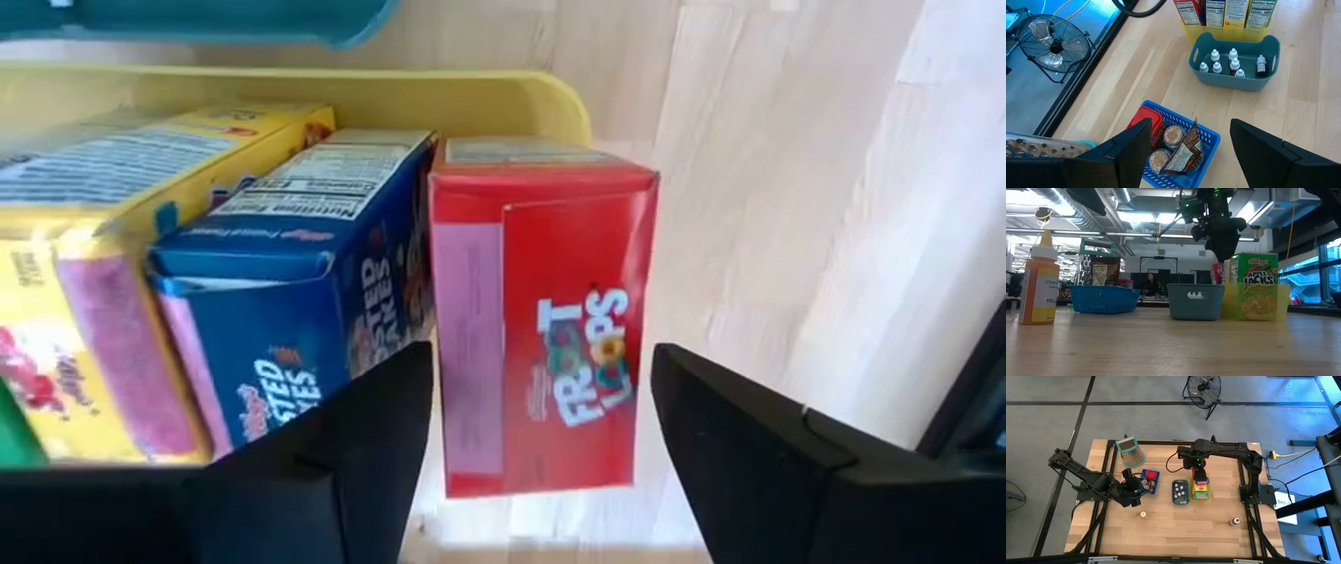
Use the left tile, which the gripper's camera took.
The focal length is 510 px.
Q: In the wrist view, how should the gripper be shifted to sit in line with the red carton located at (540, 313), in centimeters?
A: 0.2 left, then 1.3 up
